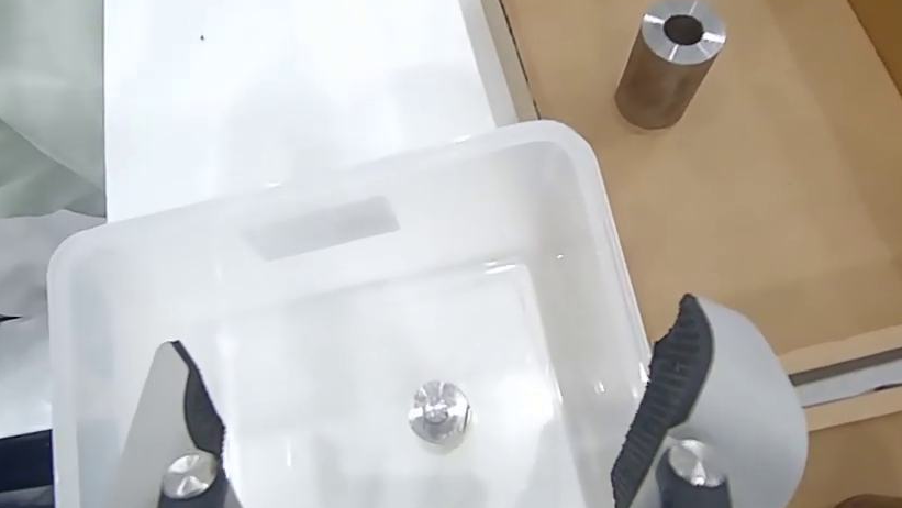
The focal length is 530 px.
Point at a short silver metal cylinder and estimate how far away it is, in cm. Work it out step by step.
Position in the image: (678, 42)
Opposite edges: (634, 43), (701, 81)
Apparent size = √((701 − 634)² + (81 − 43)²) = 77 px
Physical size ≈ 3.6 cm
Depth = focal length × physical size ÷ apparent size = 530 × 3.6 ÷ 77 = 24.8 cm
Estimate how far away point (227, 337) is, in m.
0.273
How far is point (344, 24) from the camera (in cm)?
31.6
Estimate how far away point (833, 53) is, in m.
0.277
